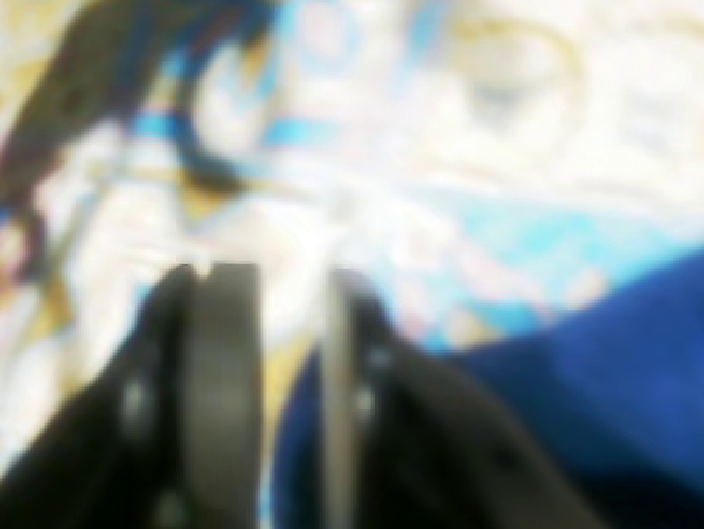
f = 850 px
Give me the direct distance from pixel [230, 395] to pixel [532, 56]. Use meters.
Approx. 0.101 m
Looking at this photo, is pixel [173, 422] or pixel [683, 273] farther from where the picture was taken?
Pixel [683, 273]
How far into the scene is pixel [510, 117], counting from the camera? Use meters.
Approx. 0.164 m
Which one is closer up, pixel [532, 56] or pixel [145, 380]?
Pixel [145, 380]
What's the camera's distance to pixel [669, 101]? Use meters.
Approx. 0.152 m
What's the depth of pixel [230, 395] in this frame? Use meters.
Approx. 0.091 m
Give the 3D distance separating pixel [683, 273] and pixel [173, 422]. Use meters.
Approx. 0.089 m
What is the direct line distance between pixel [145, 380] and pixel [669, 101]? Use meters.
Approx. 0.104 m
